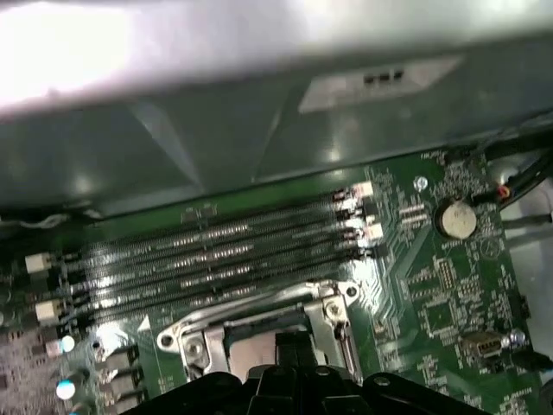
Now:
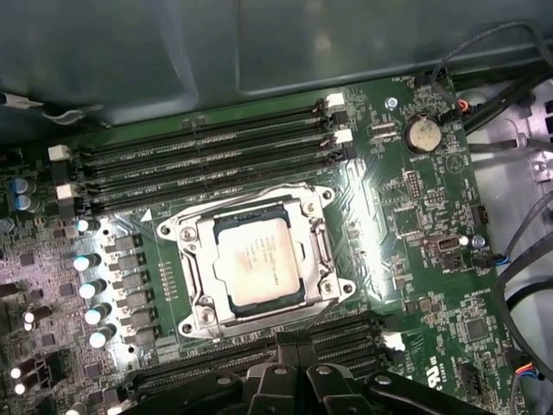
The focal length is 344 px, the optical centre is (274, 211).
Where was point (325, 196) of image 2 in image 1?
[349, 293]
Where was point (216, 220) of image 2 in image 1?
[226, 328]
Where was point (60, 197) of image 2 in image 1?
[39, 317]
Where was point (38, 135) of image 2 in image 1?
[13, 233]
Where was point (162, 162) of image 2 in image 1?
[162, 260]
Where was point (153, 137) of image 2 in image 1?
[151, 233]
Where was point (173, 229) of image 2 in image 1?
[175, 339]
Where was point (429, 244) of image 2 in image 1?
[464, 341]
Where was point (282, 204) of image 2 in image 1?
[301, 307]
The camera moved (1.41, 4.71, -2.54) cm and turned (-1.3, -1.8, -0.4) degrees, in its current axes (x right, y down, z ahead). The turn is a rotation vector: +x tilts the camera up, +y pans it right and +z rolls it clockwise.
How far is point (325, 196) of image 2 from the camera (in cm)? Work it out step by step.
Same point in image 1: (349, 293)
Lens distortion: small
Without the rotation = (349, 293) rotated by (1.3, 1.8, 0.4) degrees = (359, 286)
Parallax in y = 286 - 196 = 90 px
Pixels from centre = 286 - 211 = 75 px
Depth = (focal length × move down - pixels from centre × move ahead) / parallax = (344 × 4.71 - 75 × (-2.54)) / 90 = (1620.24 - (-190.5)) / 90 = 1810.74 / 90 = 20.1 cm
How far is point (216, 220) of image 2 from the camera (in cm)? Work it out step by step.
Same point in image 1: (226, 328)
Lens distortion: small
Without the rotation = (226, 328) rotated by (1.3, 1.8, 0.4) degrees = (237, 319)
Parallax in y = 319 - 220 = 99 px
Pixels from centre = 319 - 211 = 108 px
Depth = (focal length × move down - pixels from centre × move ahead) / parallax = (344 × 4.71 - 108 × (-2.54)) / 99 = (1620.24 - (-274.32)) / 99 = 1894.56 / 99 = 19.1 cm
